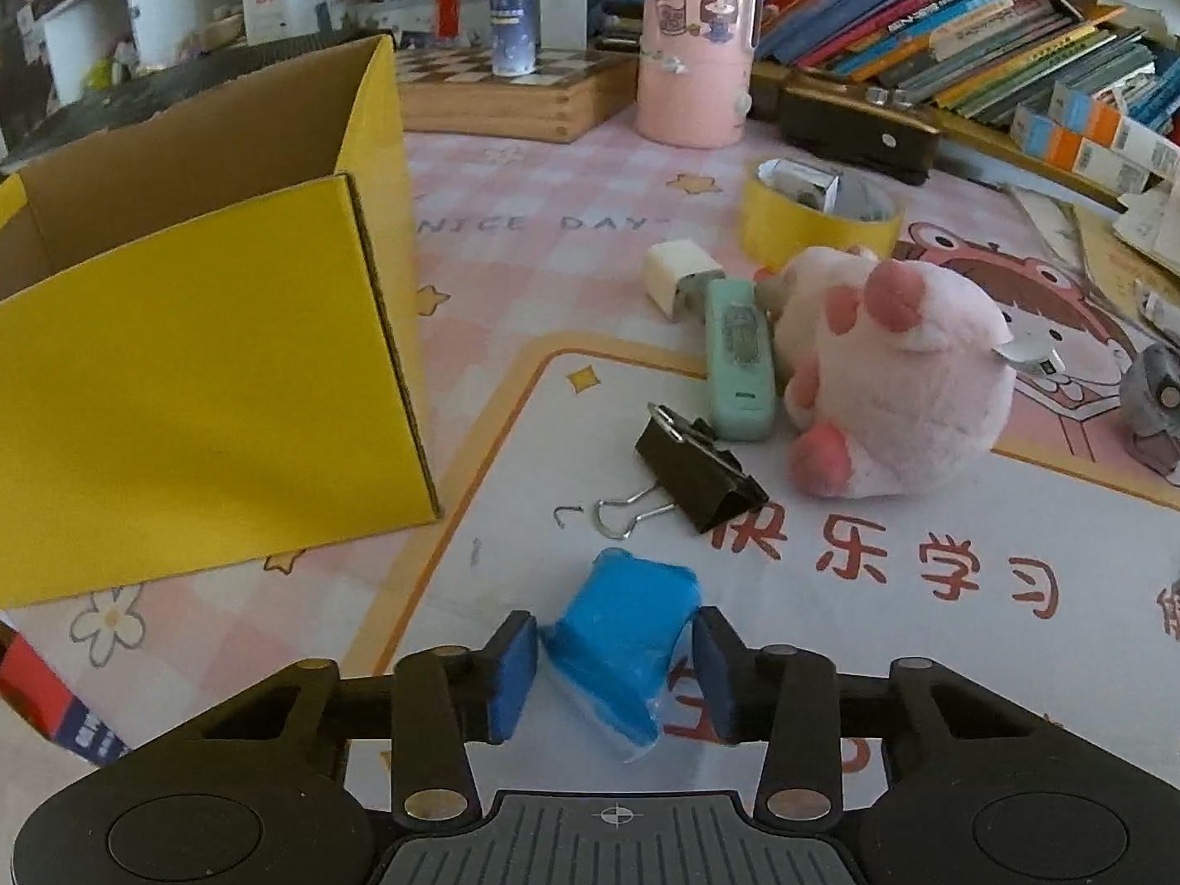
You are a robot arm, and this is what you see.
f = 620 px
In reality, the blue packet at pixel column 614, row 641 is 28 mm wide.
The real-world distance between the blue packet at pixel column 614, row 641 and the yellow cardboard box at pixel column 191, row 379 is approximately 122 mm.
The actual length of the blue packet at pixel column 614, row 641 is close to 40 mm.
